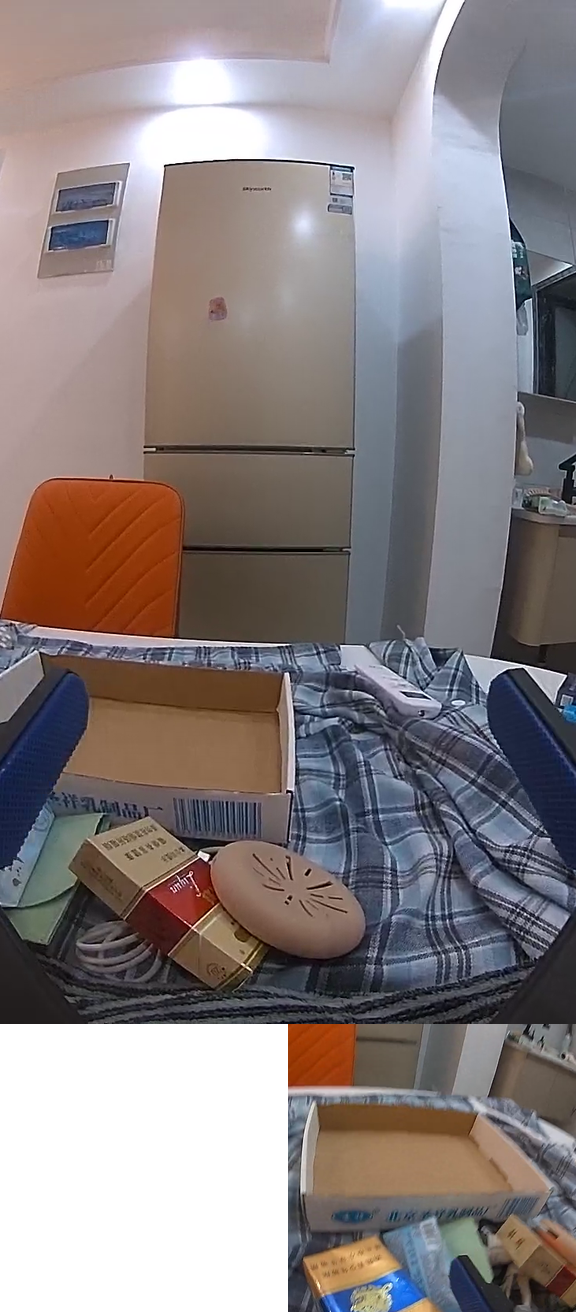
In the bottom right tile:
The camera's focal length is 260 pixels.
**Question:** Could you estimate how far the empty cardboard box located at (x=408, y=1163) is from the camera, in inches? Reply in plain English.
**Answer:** 11.9 inches, roughly.

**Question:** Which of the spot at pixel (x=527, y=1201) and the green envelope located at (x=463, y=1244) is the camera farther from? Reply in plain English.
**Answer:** The spot at pixel (x=527, y=1201) lies farther out.

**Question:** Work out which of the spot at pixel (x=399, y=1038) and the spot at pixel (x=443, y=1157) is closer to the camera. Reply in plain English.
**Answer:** The spot at pixel (x=443, y=1157) is in front.

